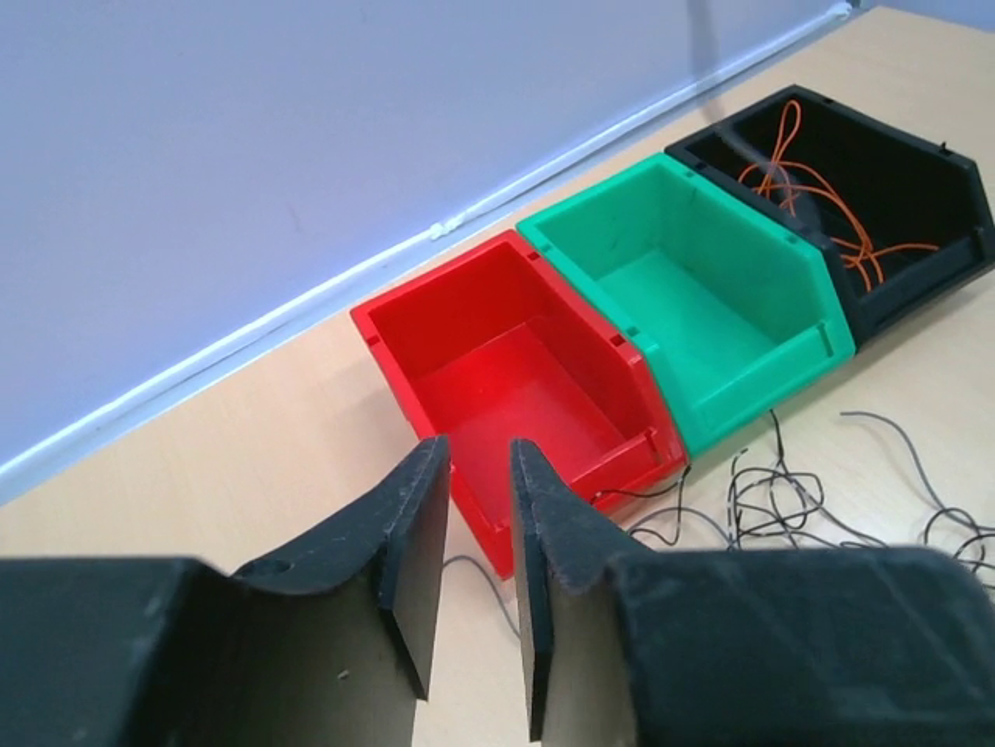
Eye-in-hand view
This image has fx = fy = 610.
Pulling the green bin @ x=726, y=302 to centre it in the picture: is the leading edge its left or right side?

left

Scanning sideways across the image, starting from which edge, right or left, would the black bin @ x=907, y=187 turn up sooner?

right

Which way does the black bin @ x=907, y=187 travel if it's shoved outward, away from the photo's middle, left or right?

right

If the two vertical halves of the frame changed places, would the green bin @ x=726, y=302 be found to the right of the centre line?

no

